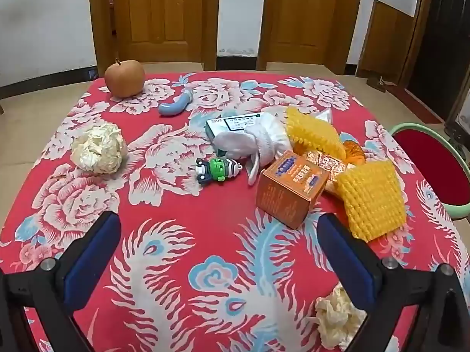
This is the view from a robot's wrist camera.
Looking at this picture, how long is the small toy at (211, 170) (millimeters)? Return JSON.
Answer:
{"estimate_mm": 47}
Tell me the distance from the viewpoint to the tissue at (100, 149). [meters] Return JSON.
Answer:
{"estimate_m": 0.217}
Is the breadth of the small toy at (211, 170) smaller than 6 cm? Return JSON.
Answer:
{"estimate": true}
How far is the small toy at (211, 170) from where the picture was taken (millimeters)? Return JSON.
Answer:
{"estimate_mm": 238}
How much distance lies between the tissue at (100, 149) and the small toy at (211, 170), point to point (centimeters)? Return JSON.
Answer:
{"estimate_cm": 11.6}
